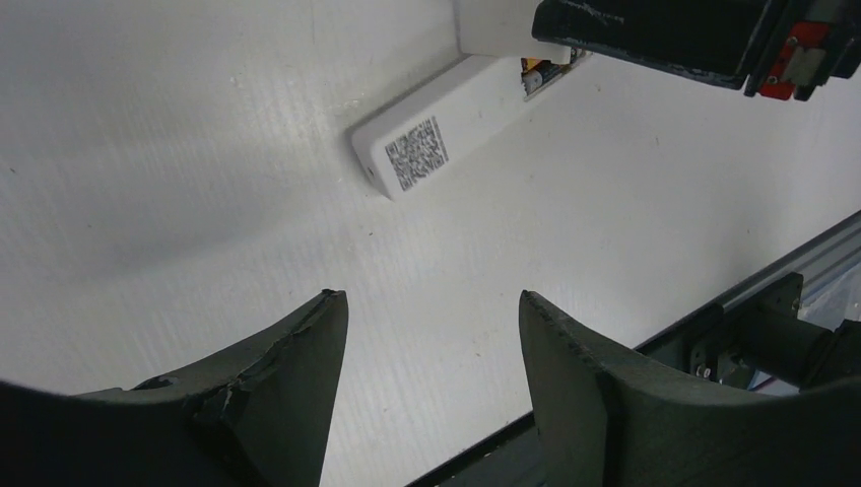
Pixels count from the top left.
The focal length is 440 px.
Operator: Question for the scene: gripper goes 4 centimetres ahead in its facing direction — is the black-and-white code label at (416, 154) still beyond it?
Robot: Yes
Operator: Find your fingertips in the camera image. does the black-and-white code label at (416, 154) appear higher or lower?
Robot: Higher
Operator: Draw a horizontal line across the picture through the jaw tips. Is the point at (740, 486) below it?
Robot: Yes
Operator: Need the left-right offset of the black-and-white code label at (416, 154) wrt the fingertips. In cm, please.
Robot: Left 0.9 centimetres
